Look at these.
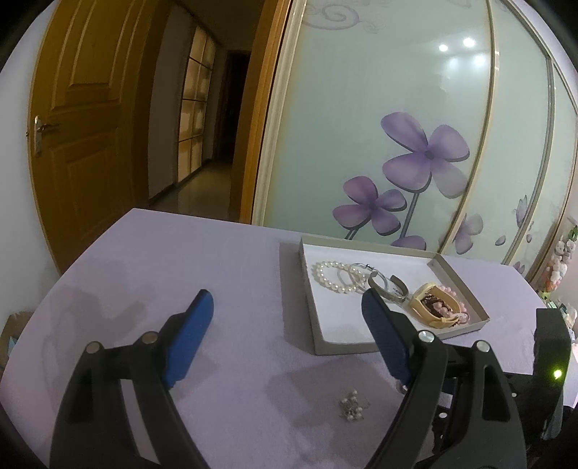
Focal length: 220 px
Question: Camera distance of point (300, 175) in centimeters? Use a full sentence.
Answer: From the viewpoint of this photo, point (300, 175) is 73.2 centimetres away.

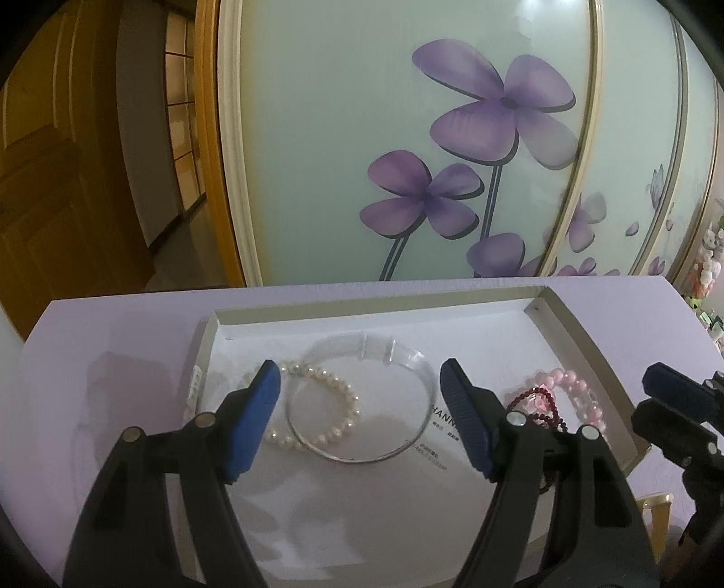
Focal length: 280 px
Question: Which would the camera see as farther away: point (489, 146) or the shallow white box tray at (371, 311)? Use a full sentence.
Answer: In terms of distance to the camera, between point (489, 146) and the shallow white box tray at (371, 311) the larger belongs to point (489, 146).

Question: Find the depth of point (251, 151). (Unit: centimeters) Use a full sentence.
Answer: From where the picture was taken, point (251, 151) is about 47.4 centimetres away.

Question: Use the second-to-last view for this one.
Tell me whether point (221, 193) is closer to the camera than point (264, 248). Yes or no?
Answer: no

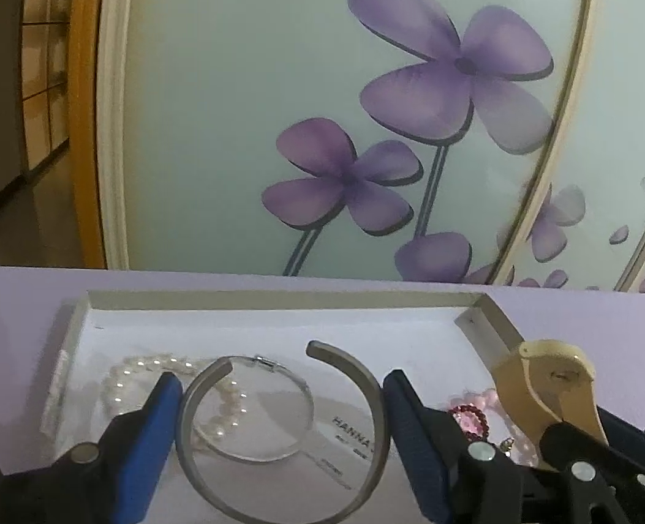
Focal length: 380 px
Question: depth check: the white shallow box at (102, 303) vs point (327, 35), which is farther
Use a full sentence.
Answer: Ranking the white shallow box at (102, 303) and point (327, 35) by depth, the farther comes out as point (327, 35).

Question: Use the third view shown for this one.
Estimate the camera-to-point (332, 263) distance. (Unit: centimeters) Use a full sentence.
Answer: The z-distance from the camera to point (332, 263) is 77.4 centimetres.

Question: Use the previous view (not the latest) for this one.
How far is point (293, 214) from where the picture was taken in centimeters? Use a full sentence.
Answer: Point (293, 214) is at a depth of 58.4 centimetres.

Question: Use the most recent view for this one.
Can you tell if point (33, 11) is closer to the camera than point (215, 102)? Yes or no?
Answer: no

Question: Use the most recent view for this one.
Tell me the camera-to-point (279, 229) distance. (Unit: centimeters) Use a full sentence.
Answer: Point (279, 229) has a depth from the camera of 69.8 centimetres.

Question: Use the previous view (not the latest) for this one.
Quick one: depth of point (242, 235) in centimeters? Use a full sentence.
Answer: Point (242, 235) appears at a camera distance of 57.9 centimetres.

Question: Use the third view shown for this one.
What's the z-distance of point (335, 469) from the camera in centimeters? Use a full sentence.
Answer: Point (335, 469) is at a depth of 18.3 centimetres.

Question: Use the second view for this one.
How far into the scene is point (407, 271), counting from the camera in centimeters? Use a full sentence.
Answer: Seen from the camera, point (407, 271) lies at a depth of 72.9 centimetres.

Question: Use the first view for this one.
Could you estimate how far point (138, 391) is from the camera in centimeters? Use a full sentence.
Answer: Point (138, 391) has a depth from the camera of 4.5 centimetres.

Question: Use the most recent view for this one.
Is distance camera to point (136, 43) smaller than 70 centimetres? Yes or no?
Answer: yes

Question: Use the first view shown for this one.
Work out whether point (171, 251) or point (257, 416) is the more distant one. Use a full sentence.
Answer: When point (171, 251) and point (257, 416) are compared by camera distance, the farther is point (171, 251).

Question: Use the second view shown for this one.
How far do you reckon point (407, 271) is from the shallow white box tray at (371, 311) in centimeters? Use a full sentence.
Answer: The actual distance between point (407, 271) and the shallow white box tray at (371, 311) is close to 51.6 centimetres.

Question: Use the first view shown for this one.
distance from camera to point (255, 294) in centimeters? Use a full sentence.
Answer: Along the camera's viewing axis, point (255, 294) is 27.5 centimetres out.

